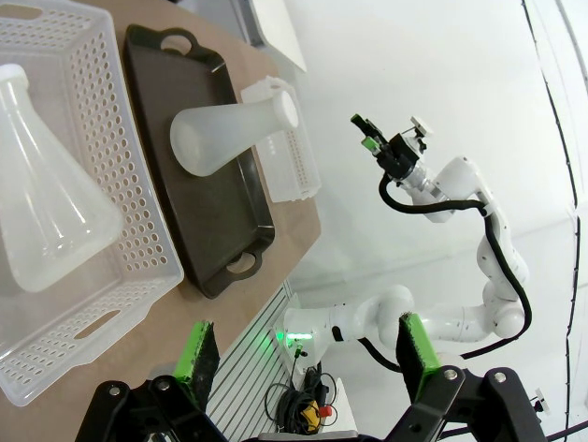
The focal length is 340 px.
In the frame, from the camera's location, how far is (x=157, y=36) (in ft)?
1.38

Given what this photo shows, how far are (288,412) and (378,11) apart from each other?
1.77 metres

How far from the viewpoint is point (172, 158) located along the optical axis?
0.45m

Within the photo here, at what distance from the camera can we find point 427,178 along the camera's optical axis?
0.78 metres

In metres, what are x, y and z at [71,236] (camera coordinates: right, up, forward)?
(-0.154, -0.010, 0.199)

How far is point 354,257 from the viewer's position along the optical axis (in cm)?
185.3

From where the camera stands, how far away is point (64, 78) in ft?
0.92

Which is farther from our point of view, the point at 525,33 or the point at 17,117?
the point at 525,33

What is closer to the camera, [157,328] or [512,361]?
[157,328]

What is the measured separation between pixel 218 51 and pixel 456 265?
155.7 cm

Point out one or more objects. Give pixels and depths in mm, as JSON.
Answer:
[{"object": "flask", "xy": [227, 136], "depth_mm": 436}]

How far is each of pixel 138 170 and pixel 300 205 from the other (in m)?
0.68

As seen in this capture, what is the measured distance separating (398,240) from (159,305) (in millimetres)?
1547

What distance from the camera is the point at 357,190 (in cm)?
174.1

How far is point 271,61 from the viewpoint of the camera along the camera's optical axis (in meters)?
1.00

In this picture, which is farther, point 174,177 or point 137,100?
point 174,177

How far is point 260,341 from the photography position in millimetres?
897

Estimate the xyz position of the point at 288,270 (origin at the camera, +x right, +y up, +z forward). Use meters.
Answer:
(-0.013, -0.112, 0.770)
